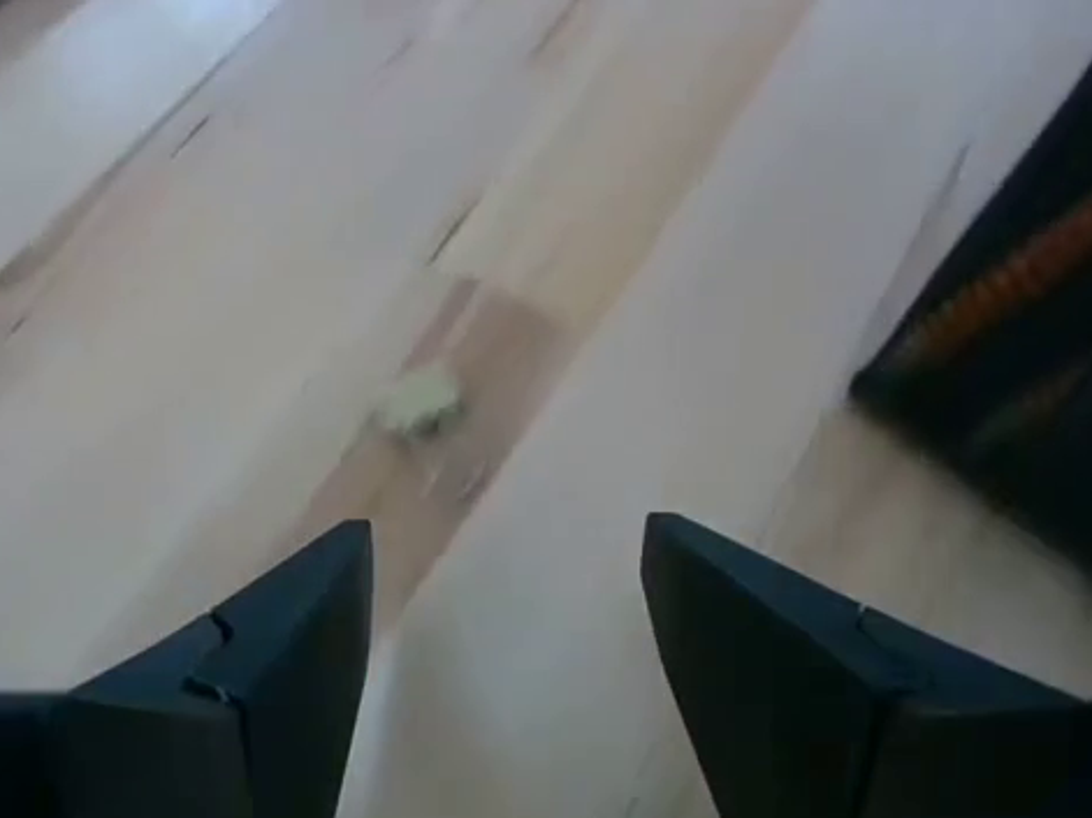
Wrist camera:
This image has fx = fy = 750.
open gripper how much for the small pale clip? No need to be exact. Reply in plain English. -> Around 2 centimetres across.
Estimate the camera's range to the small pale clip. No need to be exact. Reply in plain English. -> Estimated at 14 centimetres.
